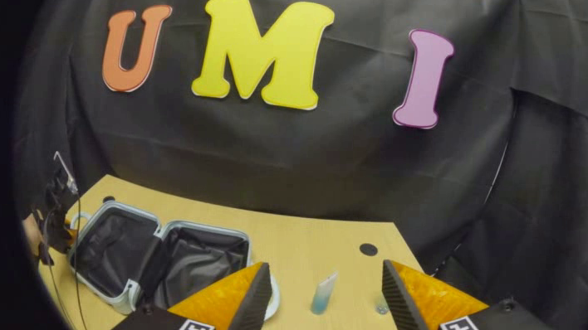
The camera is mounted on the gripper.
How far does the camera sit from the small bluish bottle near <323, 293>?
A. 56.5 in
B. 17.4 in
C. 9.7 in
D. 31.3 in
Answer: B. 17.4 in
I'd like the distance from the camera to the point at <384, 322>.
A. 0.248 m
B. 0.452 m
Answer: B. 0.452 m
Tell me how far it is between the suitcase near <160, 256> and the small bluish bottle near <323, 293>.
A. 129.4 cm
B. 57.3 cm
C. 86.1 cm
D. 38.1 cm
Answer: D. 38.1 cm
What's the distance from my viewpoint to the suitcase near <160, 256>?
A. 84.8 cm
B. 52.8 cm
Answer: B. 52.8 cm
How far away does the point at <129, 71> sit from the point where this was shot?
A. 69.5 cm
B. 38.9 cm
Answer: A. 69.5 cm
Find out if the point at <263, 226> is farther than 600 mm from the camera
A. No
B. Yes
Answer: B. Yes
